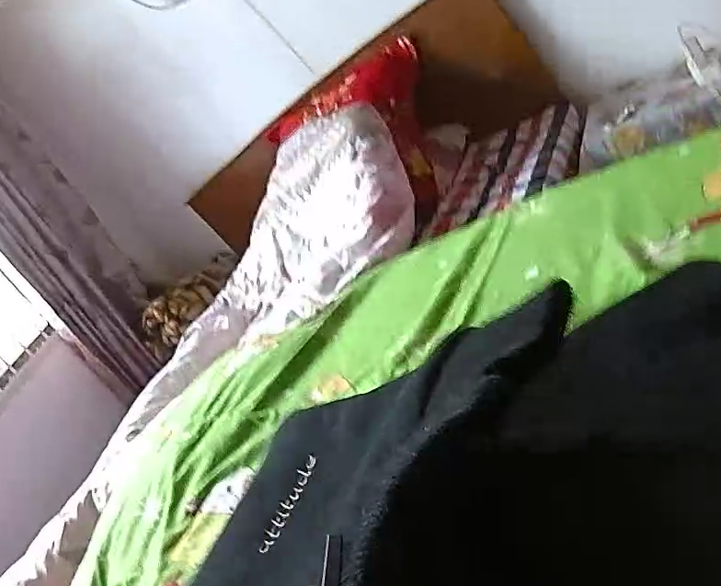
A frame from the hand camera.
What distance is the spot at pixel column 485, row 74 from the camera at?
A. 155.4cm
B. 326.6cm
A. 155.4cm
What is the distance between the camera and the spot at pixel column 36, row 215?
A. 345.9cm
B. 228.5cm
B. 228.5cm
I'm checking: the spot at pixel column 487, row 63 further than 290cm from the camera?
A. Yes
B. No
B. No
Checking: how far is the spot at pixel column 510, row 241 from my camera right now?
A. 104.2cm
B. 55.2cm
B. 55.2cm
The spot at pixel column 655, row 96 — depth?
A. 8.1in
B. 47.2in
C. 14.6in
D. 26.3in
B. 47.2in
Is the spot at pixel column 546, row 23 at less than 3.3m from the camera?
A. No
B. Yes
B. Yes
